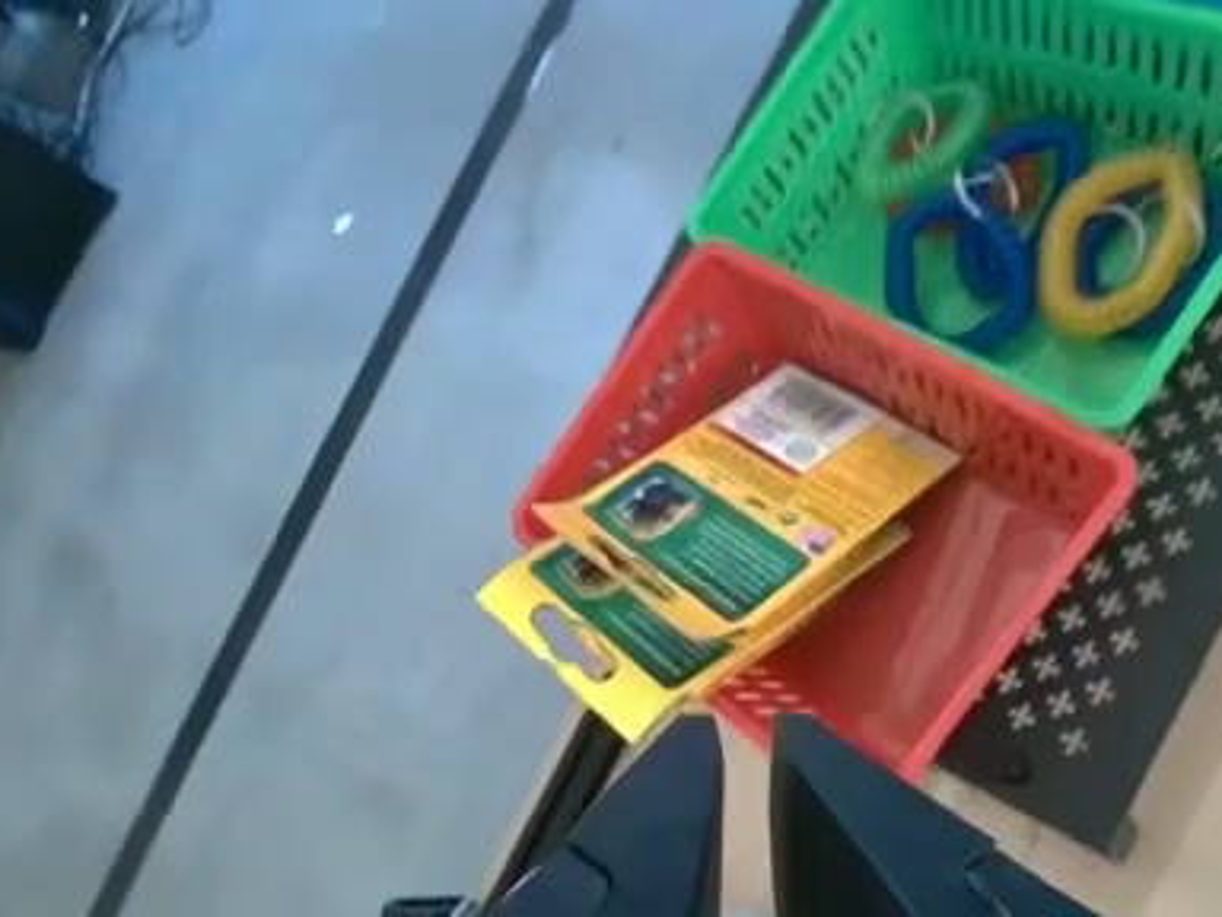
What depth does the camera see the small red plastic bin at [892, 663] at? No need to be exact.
32 centimeters
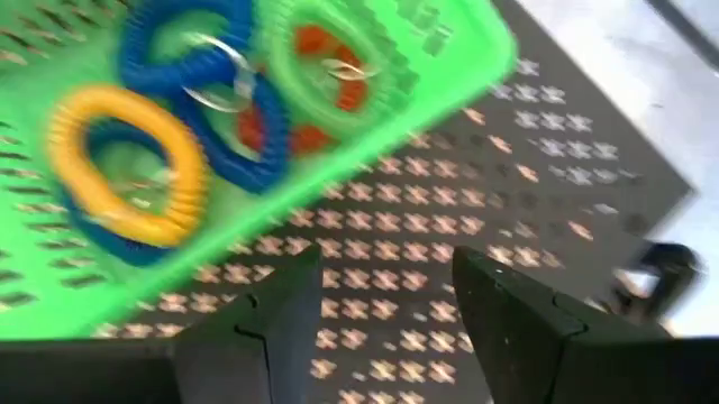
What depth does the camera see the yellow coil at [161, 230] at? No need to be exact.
12 centimeters
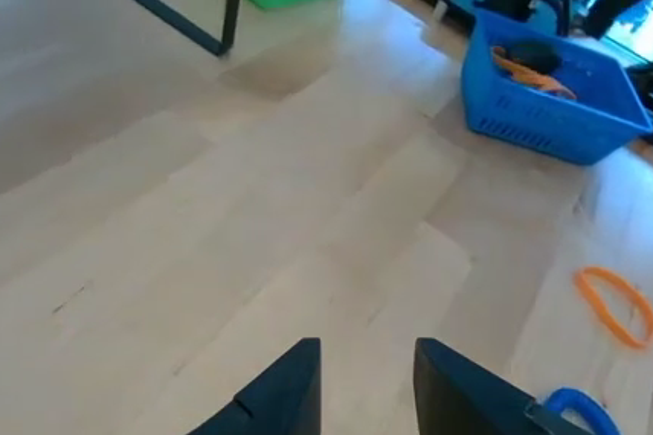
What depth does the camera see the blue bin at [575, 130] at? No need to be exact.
41 centimeters
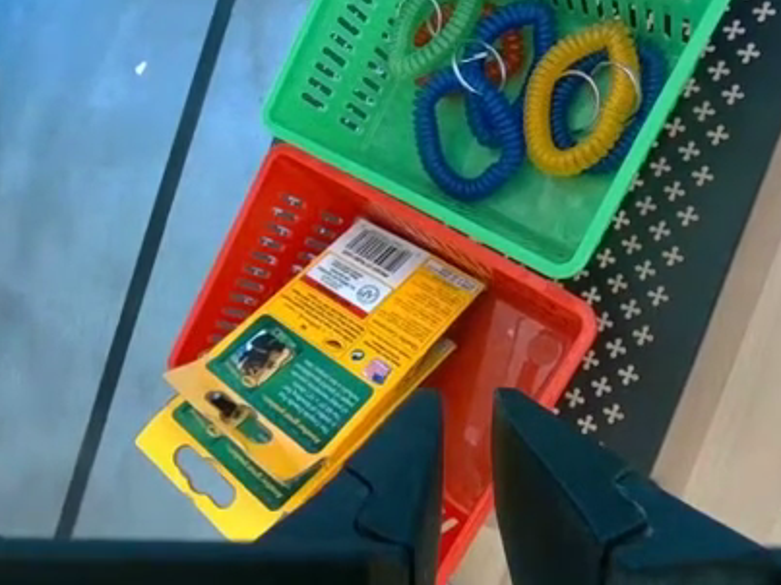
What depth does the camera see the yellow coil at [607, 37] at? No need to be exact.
24 centimeters
